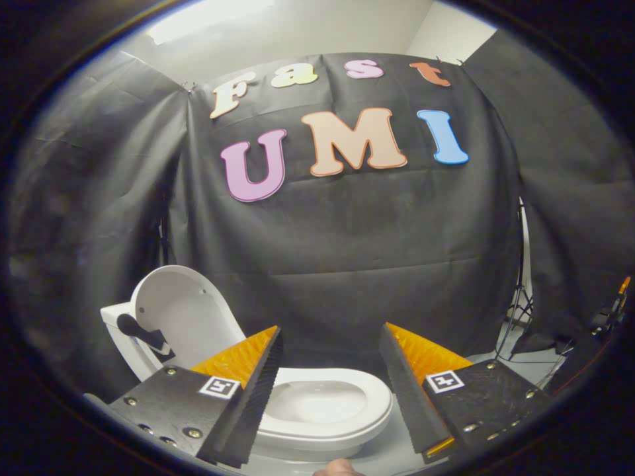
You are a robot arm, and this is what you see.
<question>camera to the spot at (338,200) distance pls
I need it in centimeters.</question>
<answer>75.7 cm</answer>
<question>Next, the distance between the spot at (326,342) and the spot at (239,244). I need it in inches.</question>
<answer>21.7 in</answer>
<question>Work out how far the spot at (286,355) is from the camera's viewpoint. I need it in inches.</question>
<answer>29.9 in</answer>
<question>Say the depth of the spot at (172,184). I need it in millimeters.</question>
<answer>815 mm</answer>
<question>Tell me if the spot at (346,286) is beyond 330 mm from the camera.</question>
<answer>yes</answer>
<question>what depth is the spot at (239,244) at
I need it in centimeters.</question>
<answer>82.9 cm</answer>
